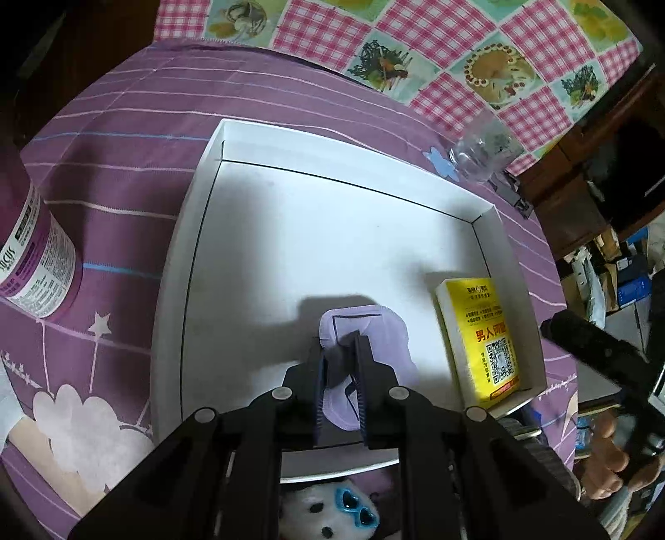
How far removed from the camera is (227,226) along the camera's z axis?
0.145 m

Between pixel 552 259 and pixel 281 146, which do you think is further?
pixel 552 259

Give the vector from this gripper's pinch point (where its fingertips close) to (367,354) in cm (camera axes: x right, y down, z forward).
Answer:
(1.2, -0.3, -2.7)

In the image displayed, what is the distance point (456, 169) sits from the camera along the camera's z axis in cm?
31.2

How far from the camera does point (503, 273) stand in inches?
8.50

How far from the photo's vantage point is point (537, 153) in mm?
348

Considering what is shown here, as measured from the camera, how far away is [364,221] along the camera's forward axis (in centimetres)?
19.0

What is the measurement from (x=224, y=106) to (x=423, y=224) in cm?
23.0

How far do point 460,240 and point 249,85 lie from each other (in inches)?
11.70

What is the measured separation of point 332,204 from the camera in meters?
0.184

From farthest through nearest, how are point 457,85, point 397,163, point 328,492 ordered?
point 457,85
point 397,163
point 328,492

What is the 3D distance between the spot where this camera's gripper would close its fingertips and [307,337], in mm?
19

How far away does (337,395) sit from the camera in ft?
0.363

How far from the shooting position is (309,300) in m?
0.148

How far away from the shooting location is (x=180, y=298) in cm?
10.8

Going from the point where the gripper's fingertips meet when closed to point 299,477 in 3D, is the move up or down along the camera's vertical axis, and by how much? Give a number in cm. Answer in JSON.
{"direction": "down", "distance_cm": 4.7}

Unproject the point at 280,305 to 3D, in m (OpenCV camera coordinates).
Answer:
(-0.032, 0.015, 0.140)

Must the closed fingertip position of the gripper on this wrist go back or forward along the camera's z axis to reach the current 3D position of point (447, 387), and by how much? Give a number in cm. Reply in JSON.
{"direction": "forward", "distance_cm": 2.8}

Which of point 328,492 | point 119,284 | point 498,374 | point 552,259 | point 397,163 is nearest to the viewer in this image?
point 328,492

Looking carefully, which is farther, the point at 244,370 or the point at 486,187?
the point at 486,187

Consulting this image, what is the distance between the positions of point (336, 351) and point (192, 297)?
0.081 m

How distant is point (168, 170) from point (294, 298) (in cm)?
13.6

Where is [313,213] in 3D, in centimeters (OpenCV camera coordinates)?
(-1.7, -4.6, 17.4)

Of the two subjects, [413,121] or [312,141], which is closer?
[312,141]

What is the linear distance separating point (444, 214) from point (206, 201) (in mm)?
219

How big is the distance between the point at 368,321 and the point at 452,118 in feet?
1.374

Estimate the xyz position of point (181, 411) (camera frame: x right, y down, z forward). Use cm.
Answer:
(-7.8, 6.6, 9.6)
